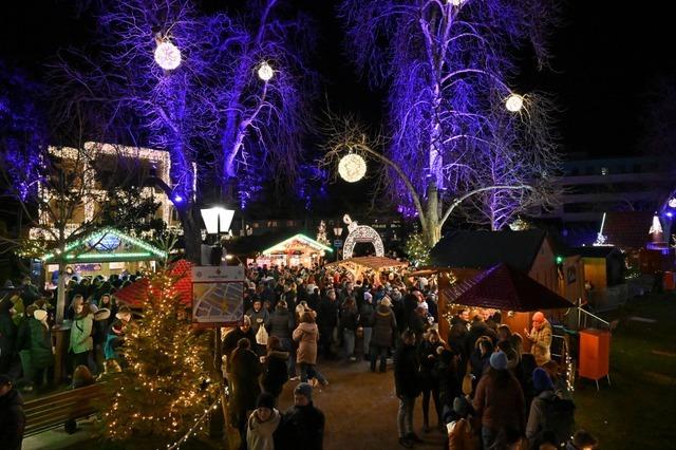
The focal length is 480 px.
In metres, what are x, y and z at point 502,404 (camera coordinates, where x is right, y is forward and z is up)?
(1.84, 5.36, -2.01)

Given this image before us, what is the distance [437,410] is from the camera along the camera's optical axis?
7270 mm

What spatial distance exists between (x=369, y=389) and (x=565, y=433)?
451cm

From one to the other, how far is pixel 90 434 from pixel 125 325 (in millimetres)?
1786

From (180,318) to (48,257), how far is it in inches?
525

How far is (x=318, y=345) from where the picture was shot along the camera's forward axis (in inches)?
472

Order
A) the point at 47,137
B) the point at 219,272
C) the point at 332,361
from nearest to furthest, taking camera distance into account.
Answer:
the point at 219,272 → the point at 332,361 → the point at 47,137

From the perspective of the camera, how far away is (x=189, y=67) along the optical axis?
54.3 ft

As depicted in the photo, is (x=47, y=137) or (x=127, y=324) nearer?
(x=127, y=324)

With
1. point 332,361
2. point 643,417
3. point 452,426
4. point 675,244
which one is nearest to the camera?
point 452,426

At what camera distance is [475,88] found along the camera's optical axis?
58.0 ft

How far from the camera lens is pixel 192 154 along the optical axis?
17.6m

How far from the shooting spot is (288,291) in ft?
42.5

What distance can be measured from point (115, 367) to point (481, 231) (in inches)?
410

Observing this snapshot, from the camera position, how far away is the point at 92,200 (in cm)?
1448

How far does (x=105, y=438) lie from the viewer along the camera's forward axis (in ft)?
20.5

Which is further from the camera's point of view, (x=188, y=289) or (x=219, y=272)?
(x=188, y=289)

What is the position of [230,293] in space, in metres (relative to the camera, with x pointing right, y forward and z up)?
(-1.40, 6.27, -0.89)

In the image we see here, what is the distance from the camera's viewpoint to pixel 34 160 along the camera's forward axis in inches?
646

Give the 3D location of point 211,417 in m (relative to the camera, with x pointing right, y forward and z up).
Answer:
(-1.88, 7.11, -2.86)

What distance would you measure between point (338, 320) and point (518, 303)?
5515mm

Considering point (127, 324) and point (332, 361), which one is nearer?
point (127, 324)

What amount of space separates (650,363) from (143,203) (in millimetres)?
19206
